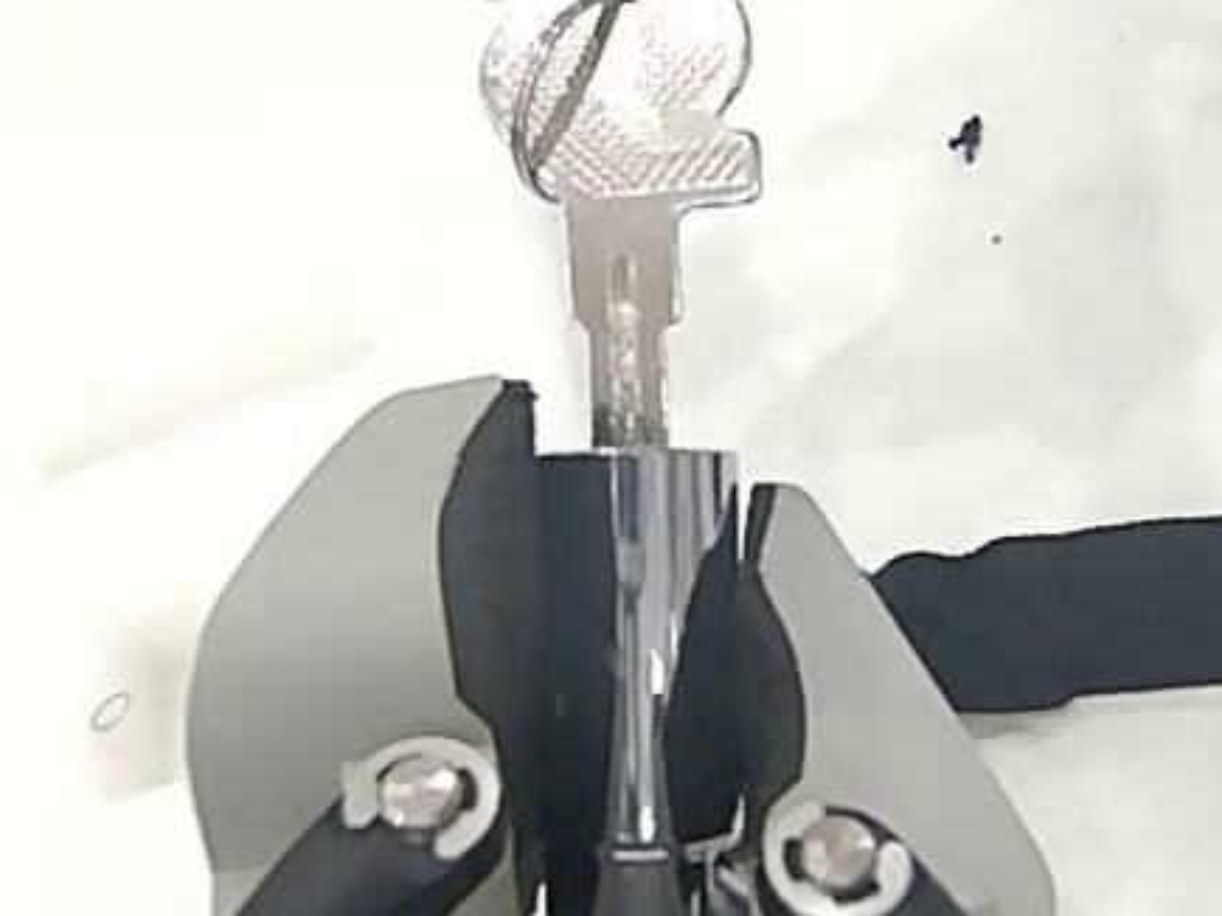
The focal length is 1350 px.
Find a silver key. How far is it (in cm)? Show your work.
Position in the image: (619, 54)
Opposite edges: (533, 189), (760, 169)
Size in the image = sqrt((760 - 533)^2 + (189 - 169)^2) = 228 px
Real size: about 2.0 cm
Depth = focal length * real size / size in the image = 1350 * 2.0 / 228 = 11.8 cm
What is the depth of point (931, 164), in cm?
34.7
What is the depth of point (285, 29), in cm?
47.0
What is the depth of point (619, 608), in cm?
11.2
